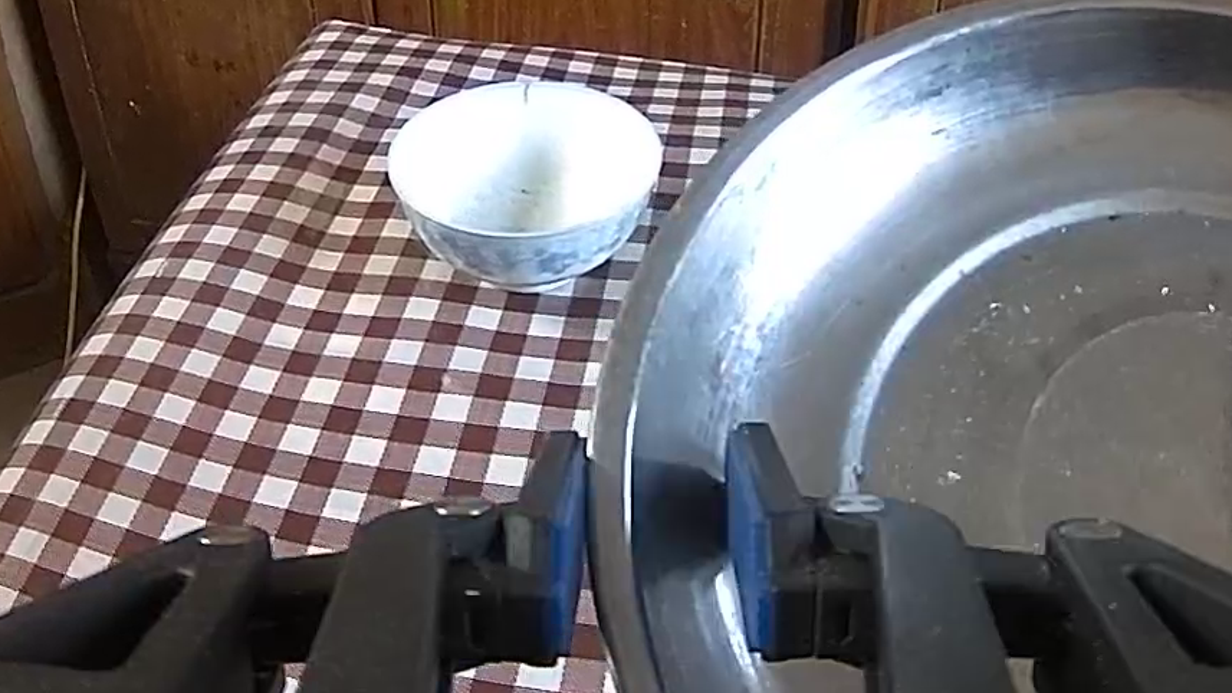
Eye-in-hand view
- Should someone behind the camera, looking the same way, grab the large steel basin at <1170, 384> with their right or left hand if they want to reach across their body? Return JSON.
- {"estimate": "left"}
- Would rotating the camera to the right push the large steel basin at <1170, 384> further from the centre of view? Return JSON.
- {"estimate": "no"}
